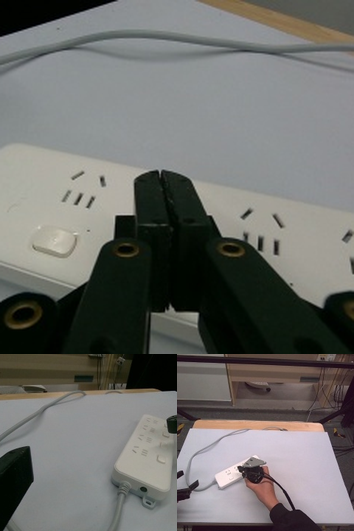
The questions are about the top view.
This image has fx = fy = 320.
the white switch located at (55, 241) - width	1 centimeter
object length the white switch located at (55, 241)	2 centimeters
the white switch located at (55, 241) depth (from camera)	14 centimeters
